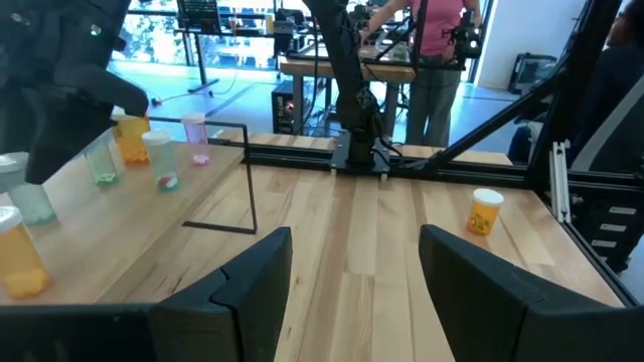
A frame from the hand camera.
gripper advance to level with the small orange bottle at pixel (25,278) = 8.7 cm
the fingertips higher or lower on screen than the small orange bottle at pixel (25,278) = higher
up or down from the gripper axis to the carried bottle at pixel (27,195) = down
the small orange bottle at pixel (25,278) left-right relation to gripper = left
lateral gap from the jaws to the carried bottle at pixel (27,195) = 26.9 cm to the left
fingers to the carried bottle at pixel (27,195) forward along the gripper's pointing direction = 16.3 cm
